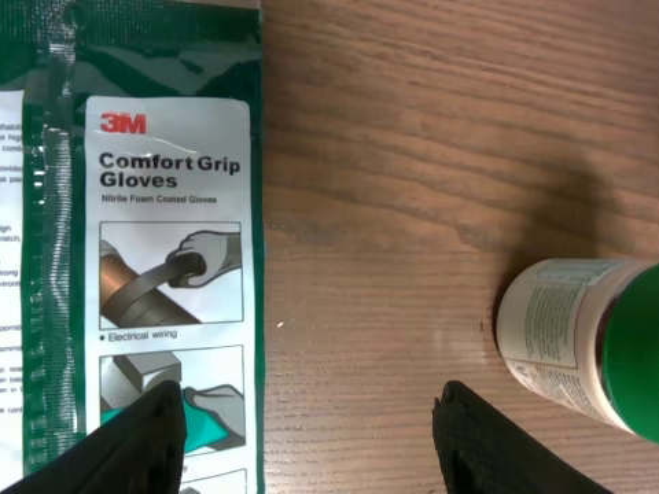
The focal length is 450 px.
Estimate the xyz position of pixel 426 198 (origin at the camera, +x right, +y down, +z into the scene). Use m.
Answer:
(0.045, -0.023, 0.212)

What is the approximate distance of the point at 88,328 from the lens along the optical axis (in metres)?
0.15

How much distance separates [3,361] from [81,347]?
2.5 centimetres

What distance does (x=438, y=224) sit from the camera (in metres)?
0.21

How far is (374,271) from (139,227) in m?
0.10

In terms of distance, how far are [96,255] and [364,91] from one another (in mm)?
132

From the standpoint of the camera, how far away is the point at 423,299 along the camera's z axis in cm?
21.1

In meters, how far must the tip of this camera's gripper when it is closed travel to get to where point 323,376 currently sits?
0.10

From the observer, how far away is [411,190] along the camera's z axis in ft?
0.69

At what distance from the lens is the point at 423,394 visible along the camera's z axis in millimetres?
210

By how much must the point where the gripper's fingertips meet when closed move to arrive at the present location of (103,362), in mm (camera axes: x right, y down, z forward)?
(-74, 7, 57)

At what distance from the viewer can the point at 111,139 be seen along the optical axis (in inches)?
6.23

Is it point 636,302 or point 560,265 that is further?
point 560,265

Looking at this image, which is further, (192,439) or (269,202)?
(269,202)

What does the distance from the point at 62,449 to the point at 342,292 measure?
121mm

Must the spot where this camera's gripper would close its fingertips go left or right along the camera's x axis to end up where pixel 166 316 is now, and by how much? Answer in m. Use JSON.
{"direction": "left", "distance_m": 0.055}

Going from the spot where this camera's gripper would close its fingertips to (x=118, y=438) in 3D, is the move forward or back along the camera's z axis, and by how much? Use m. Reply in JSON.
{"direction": "back", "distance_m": 0.029}

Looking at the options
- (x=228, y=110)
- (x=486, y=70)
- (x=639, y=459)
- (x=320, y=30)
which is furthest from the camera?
(x=639, y=459)

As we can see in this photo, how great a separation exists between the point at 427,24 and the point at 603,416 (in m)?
0.18

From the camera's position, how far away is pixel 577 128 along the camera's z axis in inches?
9.34

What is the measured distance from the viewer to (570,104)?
0.24 metres

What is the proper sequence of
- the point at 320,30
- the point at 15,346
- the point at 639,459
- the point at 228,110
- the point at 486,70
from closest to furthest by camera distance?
the point at 15,346, the point at 228,110, the point at 320,30, the point at 486,70, the point at 639,459

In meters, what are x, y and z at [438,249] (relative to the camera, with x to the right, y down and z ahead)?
(0.051, 0.001, 0.213)

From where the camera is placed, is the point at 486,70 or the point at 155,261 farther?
the point at 486,70

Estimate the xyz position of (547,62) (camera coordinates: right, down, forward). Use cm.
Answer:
(11.1, -9.5, 23.2)

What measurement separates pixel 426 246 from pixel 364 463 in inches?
4.05

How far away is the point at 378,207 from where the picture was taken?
0.670 feet
